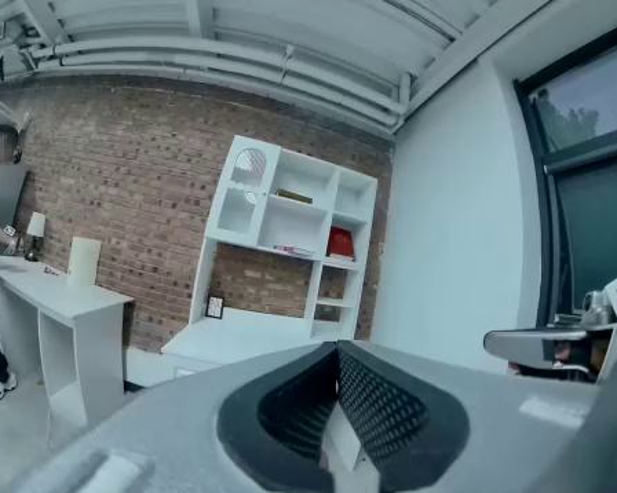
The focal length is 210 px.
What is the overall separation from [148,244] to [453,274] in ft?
6.535

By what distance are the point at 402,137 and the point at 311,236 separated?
52.19 inches

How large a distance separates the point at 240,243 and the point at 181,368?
2.276 ft

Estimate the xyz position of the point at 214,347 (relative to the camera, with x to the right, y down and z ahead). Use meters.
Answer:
(-0.454, 0.476, 0.918)

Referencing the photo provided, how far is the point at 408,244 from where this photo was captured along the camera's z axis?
140.3cm

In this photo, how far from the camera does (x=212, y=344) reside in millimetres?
944

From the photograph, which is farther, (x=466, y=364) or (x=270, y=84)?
(x=270, y=84)

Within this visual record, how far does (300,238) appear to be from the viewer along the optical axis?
60.05 inches

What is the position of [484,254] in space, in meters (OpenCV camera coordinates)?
(0.828, 0.044, 0.783)

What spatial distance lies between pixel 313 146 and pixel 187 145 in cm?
101.3

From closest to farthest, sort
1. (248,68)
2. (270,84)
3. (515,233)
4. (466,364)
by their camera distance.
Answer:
1. (515,233)
2. (466,364)
3. (248,68)
4. (270,84)

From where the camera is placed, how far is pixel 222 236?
3.842 feet

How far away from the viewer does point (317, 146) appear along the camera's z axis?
1.673 meters

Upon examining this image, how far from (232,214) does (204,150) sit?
27.76 inches

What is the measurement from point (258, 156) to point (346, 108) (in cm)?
94.3

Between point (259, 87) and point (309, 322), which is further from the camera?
point (259, 87)

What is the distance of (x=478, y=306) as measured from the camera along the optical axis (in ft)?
2.495

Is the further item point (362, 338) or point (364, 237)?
point (362, 338)

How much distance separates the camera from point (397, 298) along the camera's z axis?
4.628 ft

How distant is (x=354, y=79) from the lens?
59.49 inches

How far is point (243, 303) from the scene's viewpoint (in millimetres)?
1480

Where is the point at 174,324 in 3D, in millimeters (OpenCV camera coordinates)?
(-978, 560, 1371)

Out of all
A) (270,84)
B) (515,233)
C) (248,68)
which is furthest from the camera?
(270,84)
